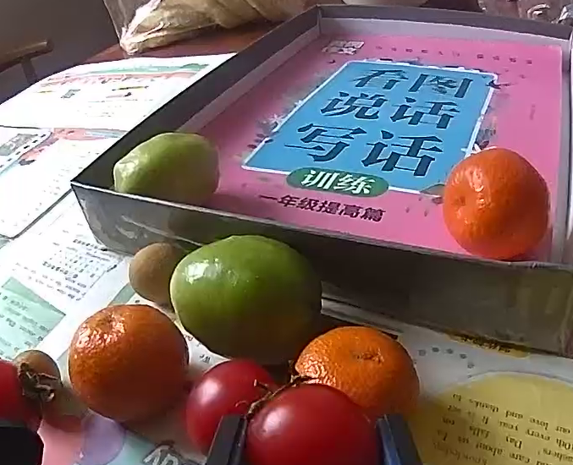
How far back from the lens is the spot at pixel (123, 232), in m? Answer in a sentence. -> The spot at pixel (123, 232) has a depth from the camera of 0.238 meters.
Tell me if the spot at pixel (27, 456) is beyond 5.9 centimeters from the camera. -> yep
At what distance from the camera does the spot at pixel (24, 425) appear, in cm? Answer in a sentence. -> The spot at pixel (24, 425) lies at roughly 12.1 centimeters from the camera.
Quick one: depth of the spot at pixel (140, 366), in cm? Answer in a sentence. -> The spot at pixel (140, 366) appears at a camera distance of 15.5 centimeters.
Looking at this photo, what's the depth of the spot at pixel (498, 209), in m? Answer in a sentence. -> From where the picture was taken, the spot at pixel (498, 209) is about 0.169 meters away.
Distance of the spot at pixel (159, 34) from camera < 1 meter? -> yep
